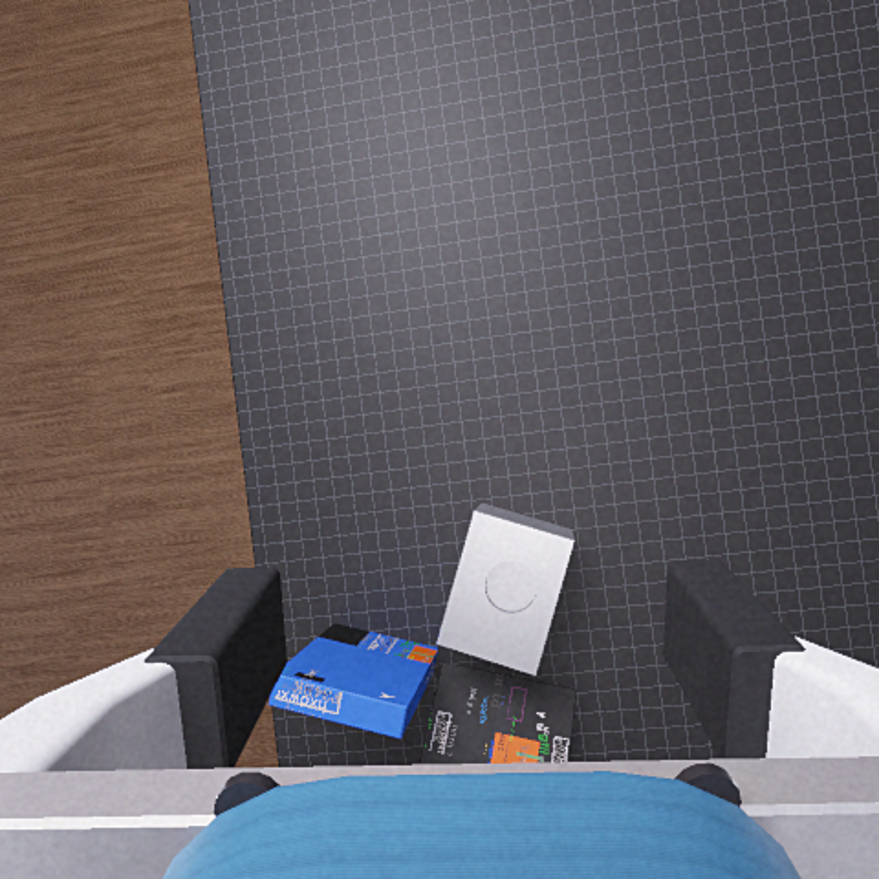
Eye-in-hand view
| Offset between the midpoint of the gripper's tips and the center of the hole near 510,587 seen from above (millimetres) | 52 mm |
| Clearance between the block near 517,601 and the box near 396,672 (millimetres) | 17 mm |
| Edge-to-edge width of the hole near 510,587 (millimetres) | 29 mm |
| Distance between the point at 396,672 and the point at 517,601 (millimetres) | 77 mm |
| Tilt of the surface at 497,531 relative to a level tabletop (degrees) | 0 deg |
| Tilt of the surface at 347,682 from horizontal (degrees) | 89 deg |
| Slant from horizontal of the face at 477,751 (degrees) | 34 deg |
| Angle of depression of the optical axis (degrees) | 81 deg |
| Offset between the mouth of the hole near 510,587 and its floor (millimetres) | 5 mm |
